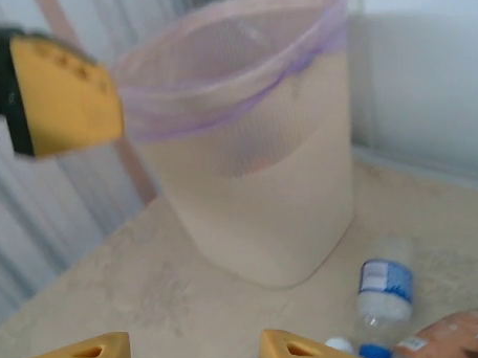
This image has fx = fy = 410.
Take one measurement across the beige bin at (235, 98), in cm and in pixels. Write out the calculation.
True size ~ 25.1 cm
Edges: (135, 140), (349, 132)
Size in the image = sqrt((349 - 135)**2 + (140 - 132)**2) = 214 px
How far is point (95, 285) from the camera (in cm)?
67.0
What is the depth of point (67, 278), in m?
0.71
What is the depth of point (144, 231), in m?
0.73
